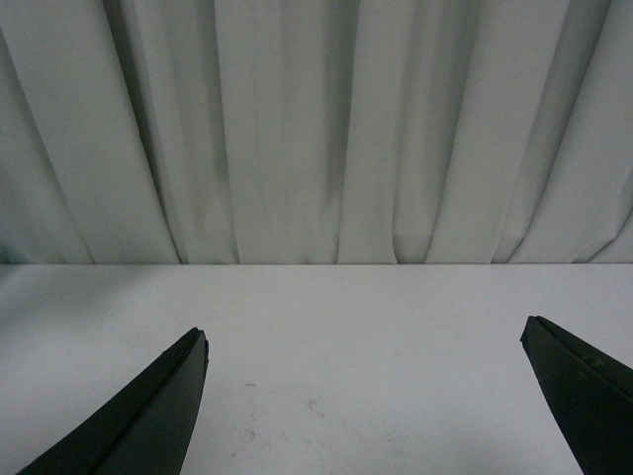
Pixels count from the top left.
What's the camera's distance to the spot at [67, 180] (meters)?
0.487 metres

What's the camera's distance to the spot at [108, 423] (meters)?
0.066 metres

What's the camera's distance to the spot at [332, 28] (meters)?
0.400 metres

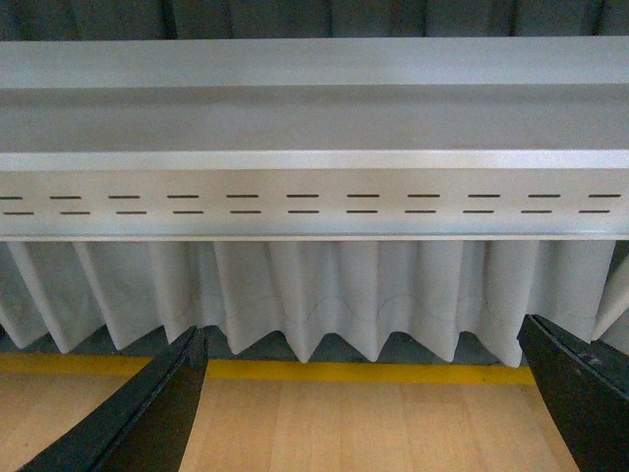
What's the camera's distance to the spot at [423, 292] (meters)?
0.746 metres

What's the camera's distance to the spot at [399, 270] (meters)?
0.756 metres

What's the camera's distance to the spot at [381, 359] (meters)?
0.797 metres

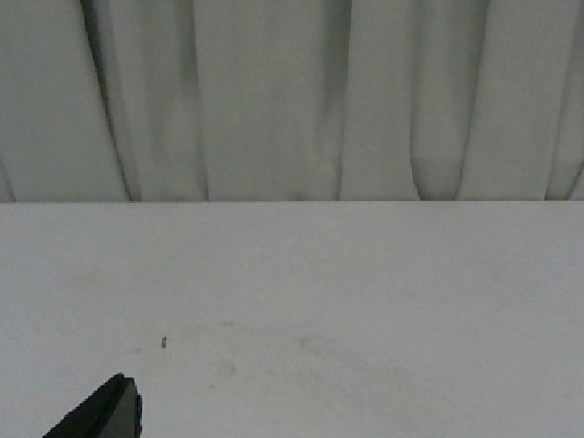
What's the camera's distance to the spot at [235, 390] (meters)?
0.461 metres

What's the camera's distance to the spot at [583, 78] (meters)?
0.596 metres

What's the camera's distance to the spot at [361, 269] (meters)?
0.599 metres

